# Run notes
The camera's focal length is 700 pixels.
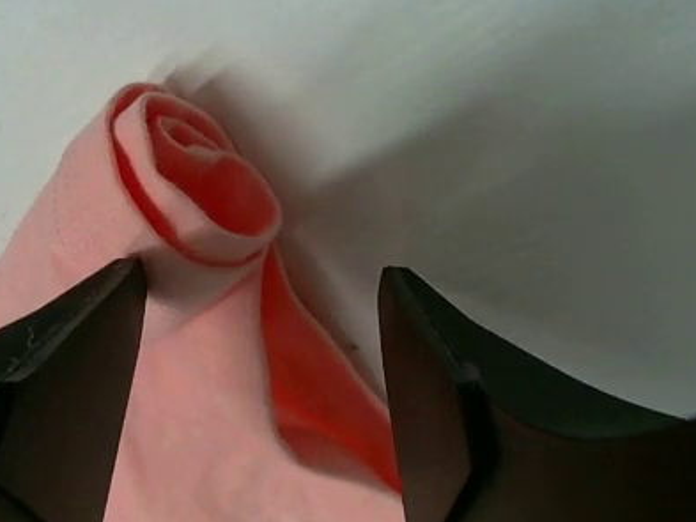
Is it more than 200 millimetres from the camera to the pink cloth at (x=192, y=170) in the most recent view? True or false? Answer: False.
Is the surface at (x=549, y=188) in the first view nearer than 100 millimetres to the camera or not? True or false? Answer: False.
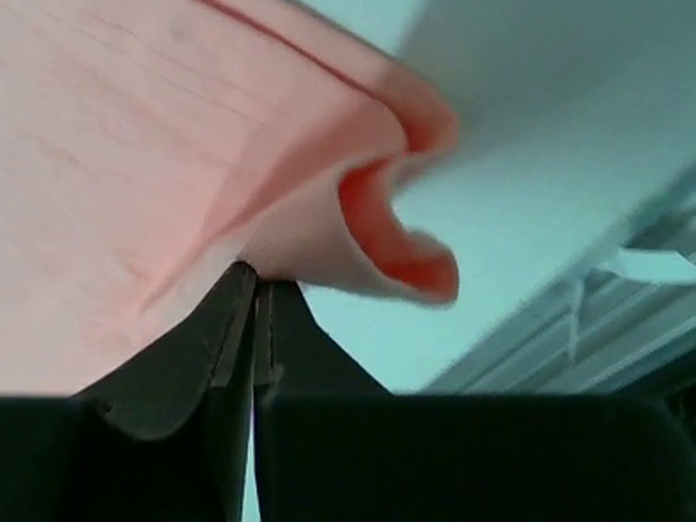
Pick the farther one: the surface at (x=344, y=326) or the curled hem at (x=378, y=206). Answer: surface at (x=344, y=326)
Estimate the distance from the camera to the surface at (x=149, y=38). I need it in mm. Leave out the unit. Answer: 147
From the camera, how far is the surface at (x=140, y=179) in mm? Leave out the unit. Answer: 187
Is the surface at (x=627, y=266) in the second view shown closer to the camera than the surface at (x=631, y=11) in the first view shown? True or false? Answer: False.
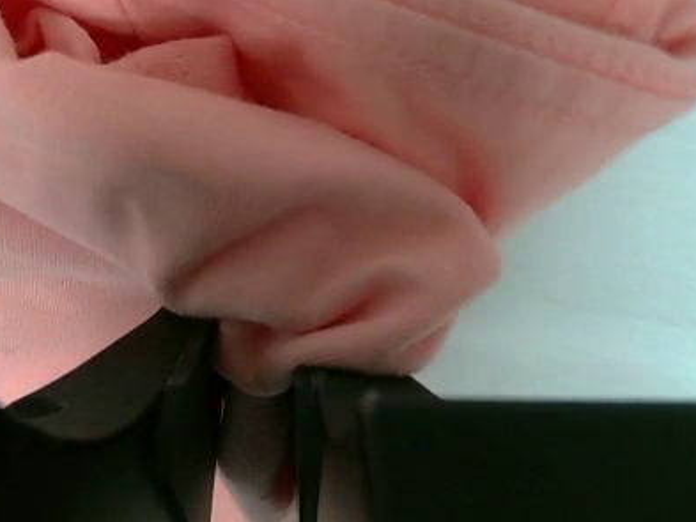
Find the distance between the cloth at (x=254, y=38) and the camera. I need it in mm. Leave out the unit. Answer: 109
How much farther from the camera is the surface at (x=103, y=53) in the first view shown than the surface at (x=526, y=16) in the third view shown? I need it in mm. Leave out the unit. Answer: 62
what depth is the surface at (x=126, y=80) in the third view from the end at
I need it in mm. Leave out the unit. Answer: 168
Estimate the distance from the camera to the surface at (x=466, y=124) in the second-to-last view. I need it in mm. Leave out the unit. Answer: 160
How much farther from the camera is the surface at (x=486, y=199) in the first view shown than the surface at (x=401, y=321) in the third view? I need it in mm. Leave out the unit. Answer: 43
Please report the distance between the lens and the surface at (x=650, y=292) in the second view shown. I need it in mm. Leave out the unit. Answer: 225
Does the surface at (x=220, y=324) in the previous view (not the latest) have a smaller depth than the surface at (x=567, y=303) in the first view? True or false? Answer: True.
